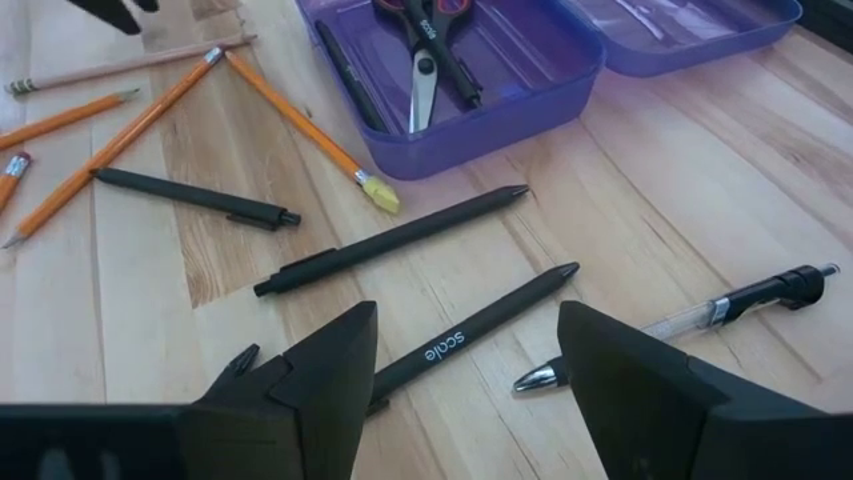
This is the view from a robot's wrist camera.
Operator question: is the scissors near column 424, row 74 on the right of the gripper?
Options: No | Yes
No
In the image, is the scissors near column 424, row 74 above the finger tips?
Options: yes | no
yes
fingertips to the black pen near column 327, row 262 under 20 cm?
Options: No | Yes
Yes
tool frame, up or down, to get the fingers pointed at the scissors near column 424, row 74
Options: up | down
up
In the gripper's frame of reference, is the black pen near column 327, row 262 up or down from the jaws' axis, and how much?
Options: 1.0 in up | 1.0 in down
1.0 in down
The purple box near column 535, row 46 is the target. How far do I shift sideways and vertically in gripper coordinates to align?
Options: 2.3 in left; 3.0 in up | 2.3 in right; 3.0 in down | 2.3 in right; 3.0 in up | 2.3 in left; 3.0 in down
2.3 in right; 3.0 in up
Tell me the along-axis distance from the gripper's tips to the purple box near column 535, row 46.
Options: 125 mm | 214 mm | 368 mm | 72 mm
214 mm
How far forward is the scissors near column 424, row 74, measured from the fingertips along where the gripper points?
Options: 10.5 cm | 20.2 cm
20.2 cm
